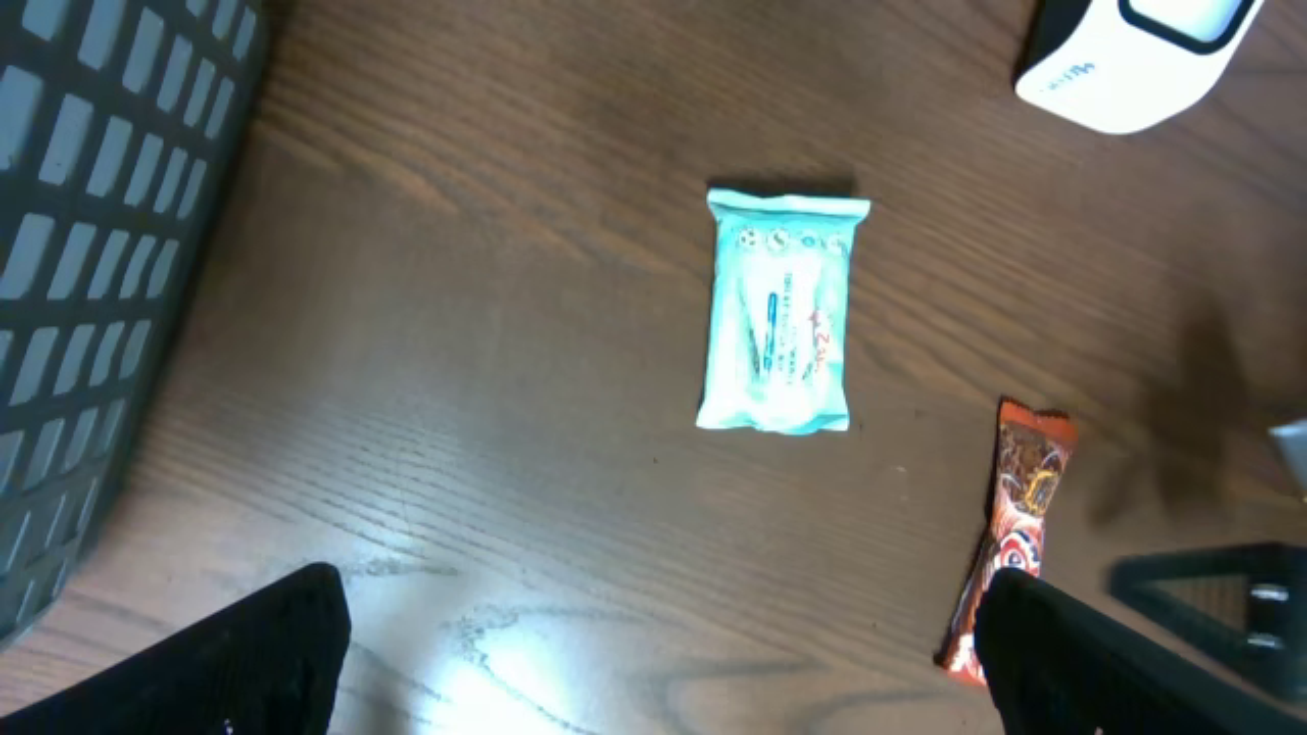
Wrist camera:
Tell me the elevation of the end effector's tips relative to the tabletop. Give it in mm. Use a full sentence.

The tool tip's height over the tabletop is 276 millimeters.

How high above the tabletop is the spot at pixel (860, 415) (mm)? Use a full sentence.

Relative to the tabletop, the height of the spot at pixel (860, 415) is 0 millimeters.

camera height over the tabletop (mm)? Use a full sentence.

The camera is 367 millimeters above the tabletop.

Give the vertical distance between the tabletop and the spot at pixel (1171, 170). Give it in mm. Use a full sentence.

Relative to the tabletop, the height of the spot at pixel (1171, 170) is 0 millimeters.

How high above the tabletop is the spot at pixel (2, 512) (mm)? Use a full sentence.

The spot at pixel (2, 512) is 101 millimeters above the tabletop.

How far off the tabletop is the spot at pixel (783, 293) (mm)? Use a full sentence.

Relative to the tabletop, the height of the spot at pixel (783, 293) is 31 millimeters.

